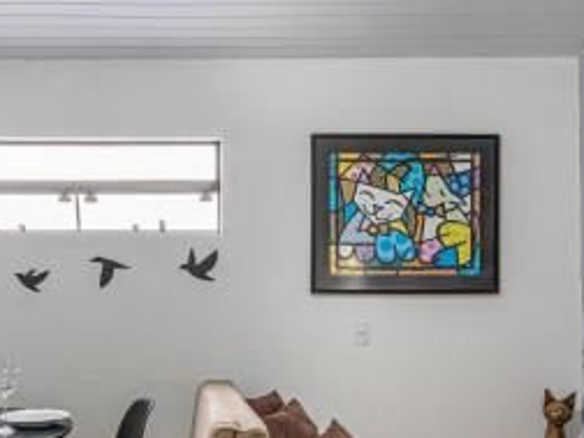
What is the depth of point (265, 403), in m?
3.28
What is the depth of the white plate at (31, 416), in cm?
277.9
